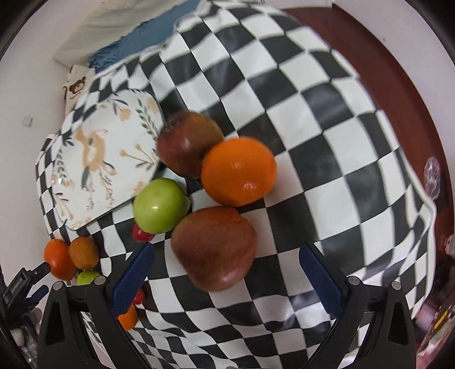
(1) If the photo is flipped horizontally, on which side of the small red fruit at (139, 236) would the orange at (239, 169) appear: left or right?
Solution: left
(2) Is the small red fruit at (139, 236) the wrong answer to 'which is more to the right in this image, the small red fruit at (139, 236) or the orange at (239, 169)?'
Solution: yes
(3) If this photo were rotated 180 degrees, would the plate at (108, 160) end up left of centre?
Solution: no
